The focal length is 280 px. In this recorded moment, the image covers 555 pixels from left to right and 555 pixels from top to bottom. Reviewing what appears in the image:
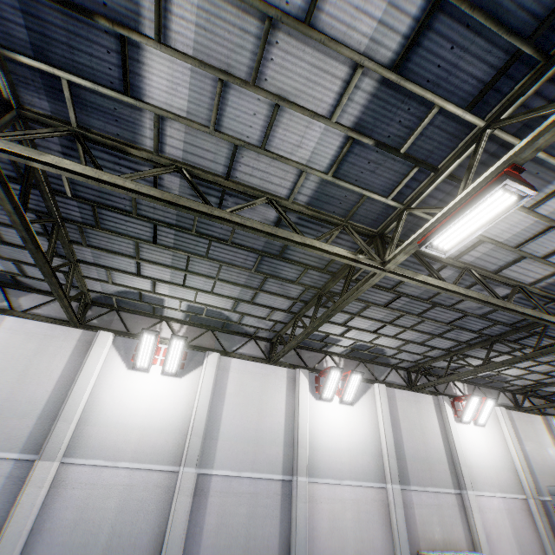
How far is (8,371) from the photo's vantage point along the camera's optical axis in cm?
884

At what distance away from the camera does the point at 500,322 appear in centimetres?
997

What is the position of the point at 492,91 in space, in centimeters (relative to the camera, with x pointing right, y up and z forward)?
(329, 285, 426)

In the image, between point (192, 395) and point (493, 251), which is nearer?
point (493, 251)

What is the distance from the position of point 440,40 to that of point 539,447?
20592 mm

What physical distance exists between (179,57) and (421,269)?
7.35 meters

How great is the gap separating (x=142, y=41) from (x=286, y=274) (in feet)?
19.8

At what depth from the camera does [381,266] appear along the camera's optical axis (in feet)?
20.2

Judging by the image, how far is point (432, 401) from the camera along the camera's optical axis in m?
14.1

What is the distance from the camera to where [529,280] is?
313 inches

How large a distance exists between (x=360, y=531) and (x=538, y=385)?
13.1m

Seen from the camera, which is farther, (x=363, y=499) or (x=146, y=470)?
(x=363, y=499)

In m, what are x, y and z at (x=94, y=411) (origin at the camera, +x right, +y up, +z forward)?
(-6.01, -4.39, 9.09)

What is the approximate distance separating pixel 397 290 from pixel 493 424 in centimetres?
1220

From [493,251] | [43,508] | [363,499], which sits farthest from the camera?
[363,499]

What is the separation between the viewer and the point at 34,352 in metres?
9.34

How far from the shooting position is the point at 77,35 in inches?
159

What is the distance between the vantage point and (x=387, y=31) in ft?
12.4

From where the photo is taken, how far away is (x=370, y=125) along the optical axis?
15.7 ft

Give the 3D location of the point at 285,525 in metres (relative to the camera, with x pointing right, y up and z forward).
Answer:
(0.28, -8.33, 9.30)

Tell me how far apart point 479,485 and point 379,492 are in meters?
5.50

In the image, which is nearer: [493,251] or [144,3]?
[144,3]

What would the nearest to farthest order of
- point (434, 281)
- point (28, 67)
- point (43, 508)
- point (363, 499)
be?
point (28, 67), point (434, 281), point (43, 508), point (363, 499)
